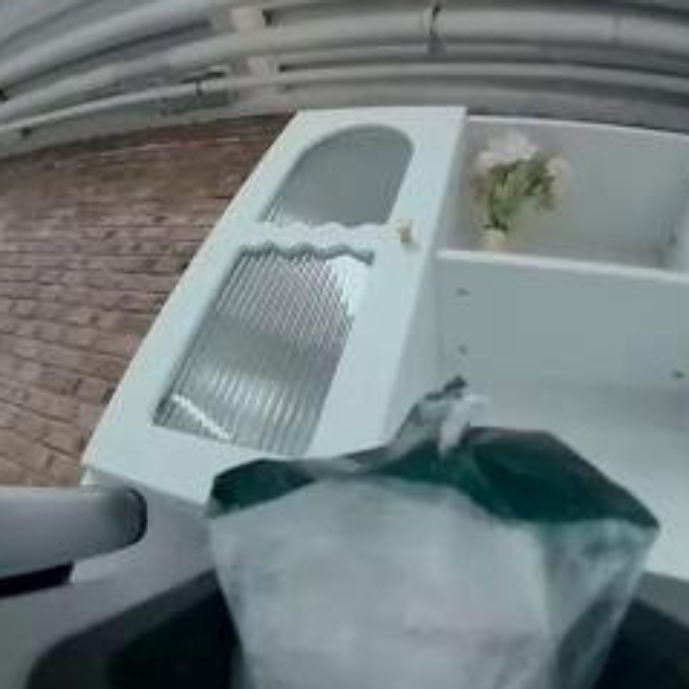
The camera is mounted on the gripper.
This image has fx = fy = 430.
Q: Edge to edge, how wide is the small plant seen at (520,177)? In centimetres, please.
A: 13.9 centimetres
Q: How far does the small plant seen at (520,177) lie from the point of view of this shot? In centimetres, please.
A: 63.7 centimetres
